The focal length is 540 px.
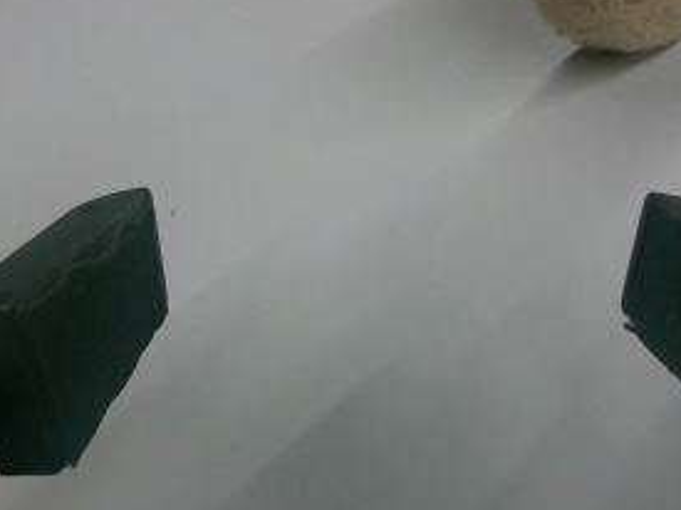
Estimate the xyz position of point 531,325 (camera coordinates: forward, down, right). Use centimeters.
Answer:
(13.8, 1.8, 5.0)

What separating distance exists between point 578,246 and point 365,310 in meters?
0.064

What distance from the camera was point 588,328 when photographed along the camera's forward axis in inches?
5.36

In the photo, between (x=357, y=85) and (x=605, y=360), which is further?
(x=357, y=85)

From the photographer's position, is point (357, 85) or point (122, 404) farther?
point (357, 85)

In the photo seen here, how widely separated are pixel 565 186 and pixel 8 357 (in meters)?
0.151

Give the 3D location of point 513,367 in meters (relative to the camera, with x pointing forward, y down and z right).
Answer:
(0.132, 0.028, 0.043)

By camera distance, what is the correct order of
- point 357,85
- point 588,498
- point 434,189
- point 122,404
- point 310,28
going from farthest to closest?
point 310,28 → point 357,85 → point 434,189 → point 122,404 → point 588,498

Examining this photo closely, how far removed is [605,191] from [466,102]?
59 millimetres

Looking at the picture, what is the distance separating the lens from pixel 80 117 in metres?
0.210

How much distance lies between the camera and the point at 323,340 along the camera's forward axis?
0.468 feet

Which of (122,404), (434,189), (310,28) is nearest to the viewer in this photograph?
(122,404)

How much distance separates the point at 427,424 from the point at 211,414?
2.06 inches

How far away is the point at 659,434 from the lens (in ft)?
0.391

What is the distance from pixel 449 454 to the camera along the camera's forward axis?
0.122 metres

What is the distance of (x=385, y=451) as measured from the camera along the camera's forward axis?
12.4 cm

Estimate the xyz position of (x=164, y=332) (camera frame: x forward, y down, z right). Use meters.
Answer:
(0.149, 0.021, -0.048)

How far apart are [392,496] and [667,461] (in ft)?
0.199

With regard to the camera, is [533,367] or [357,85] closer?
[533,367]

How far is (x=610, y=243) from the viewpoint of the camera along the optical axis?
5.91 inches

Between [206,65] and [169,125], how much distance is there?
0.122 feet

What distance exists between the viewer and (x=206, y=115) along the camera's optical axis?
0.664 ft

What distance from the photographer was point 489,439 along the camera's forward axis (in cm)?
12.3
